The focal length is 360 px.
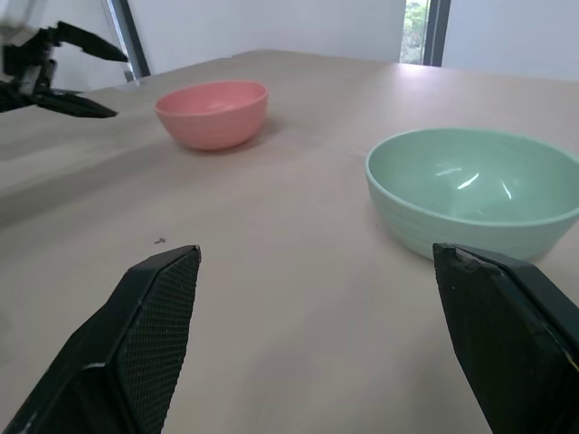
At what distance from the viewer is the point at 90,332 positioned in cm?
6.1

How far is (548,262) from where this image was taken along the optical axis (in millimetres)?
219

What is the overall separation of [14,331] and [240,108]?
26.2 cm

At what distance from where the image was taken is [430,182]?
10.88 inches

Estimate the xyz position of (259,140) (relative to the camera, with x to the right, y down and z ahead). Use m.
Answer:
(-0.031, -0.092, 0.430)

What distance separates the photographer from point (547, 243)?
18.9 centimetres

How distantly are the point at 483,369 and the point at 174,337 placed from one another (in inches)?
2.63

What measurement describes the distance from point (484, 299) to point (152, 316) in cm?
6.7

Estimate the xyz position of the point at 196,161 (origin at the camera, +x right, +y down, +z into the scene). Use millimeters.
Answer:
(-98, -62, 399)

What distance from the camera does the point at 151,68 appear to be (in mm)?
991

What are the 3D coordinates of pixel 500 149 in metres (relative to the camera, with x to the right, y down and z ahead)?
(0.157, -0.049, 0.258)

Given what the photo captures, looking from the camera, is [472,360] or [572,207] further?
[572,207]

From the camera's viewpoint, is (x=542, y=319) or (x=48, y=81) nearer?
(x=542, y=319)

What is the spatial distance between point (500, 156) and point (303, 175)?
0.548 feet

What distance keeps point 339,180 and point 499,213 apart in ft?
0.448

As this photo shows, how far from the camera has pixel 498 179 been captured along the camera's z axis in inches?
10.39

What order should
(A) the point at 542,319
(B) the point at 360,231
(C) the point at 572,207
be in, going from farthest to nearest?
1. (B) the point at 360,231
2. (C) the point at 572,207
3. (A) the point at 542,319

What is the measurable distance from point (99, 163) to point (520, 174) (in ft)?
1.377

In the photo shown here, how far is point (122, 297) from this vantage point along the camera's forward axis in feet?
0.223

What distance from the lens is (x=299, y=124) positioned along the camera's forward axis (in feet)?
1.518

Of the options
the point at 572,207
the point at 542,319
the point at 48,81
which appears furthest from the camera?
the point at 48,81

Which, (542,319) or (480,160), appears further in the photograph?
(480,160)

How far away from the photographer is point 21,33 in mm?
330
